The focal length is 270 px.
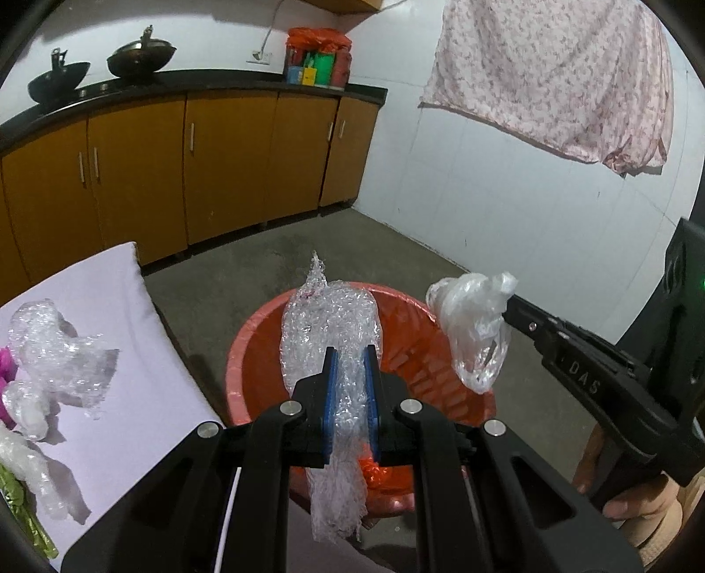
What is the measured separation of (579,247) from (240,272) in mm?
1628

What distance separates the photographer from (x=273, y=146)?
108.3 cm

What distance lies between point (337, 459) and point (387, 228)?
168.2cm

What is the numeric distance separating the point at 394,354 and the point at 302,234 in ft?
3.78

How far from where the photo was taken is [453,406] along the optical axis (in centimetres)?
29.2

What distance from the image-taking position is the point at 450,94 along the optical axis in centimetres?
111.1

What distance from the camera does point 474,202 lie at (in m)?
1.31

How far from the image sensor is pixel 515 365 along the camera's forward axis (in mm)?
968

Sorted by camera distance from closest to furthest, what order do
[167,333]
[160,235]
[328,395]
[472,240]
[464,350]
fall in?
[328,395] < [464,350] < [167,333] < [160,235] < [472,240]

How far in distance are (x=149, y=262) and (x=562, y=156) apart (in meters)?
1.94

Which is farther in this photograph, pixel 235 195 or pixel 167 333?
pixel 235 195

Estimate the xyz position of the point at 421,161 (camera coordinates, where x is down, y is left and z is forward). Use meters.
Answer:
(-0.726, -0.403, 1.415)

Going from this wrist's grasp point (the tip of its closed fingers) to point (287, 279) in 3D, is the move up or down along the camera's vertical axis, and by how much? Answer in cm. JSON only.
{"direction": "up", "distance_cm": 6.5}

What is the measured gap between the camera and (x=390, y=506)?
0.15 metres

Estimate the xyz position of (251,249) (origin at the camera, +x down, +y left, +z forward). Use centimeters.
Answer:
(-17.7, 47.5, 122.2)

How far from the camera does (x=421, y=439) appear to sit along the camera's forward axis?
2.52 inches

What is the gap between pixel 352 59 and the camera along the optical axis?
4.481ft

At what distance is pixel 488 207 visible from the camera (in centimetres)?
126.7

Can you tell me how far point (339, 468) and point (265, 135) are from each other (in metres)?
1.24

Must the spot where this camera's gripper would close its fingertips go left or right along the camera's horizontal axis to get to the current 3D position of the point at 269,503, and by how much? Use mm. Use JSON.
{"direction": "left", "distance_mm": 17}

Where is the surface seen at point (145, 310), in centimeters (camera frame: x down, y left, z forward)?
(2.5, 21.3, 22.0)

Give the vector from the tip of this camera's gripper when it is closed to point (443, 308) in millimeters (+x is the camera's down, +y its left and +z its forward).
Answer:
(-22, -55, 25)

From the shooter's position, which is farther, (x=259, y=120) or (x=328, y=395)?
(x=259, y=120)

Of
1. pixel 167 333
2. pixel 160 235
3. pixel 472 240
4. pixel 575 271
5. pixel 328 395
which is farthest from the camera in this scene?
pixel 472 240

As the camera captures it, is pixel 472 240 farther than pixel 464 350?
Yes

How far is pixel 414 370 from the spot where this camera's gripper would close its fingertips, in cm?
26.4

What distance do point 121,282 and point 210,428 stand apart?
0.30 metres
